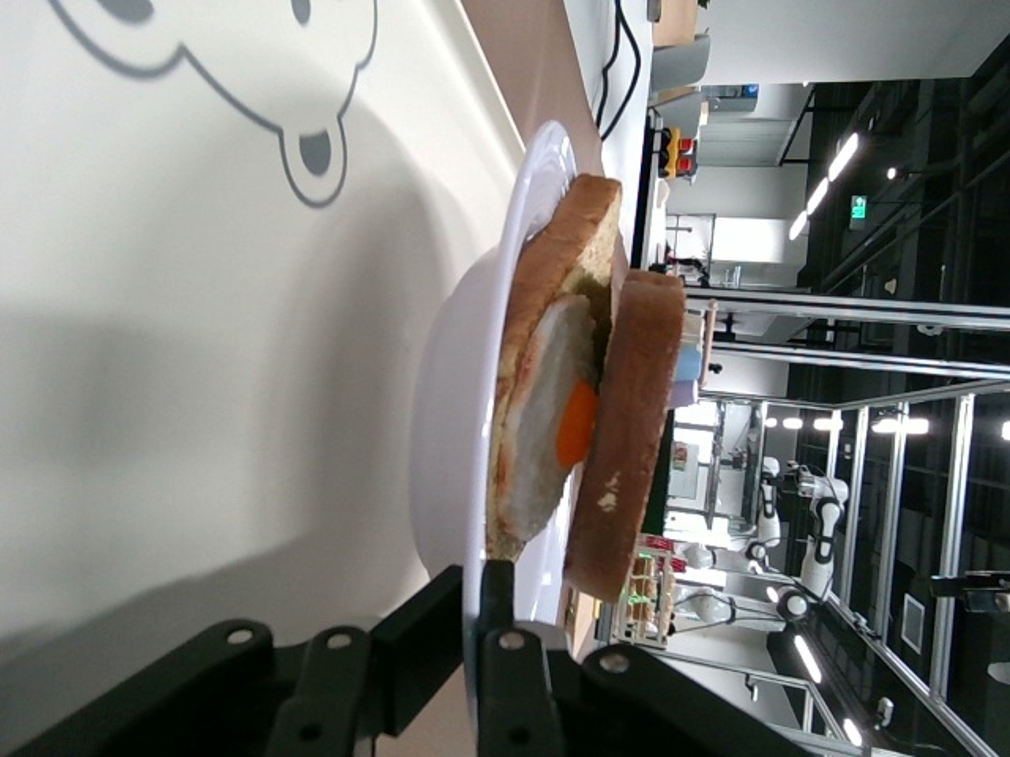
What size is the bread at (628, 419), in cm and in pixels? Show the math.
True span ≈ 8.8 cm
Opposite edges: (593, 595), (658, 275)
Span in pixels = sqrt((658 - 593)^2 + (595 - 275)^2) = 327 px
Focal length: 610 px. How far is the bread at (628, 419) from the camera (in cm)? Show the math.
Depth = focal length * true span / span in pixels = 610 * 8.8 / 327 = 16.4 cm
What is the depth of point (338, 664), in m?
0.105
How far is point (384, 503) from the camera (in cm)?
25.1
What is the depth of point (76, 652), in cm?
12.1
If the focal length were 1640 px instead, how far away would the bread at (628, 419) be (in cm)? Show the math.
Depth = focal length * true span / span in pixels = 1640 * 8.8 / 327 = 44.1 cm
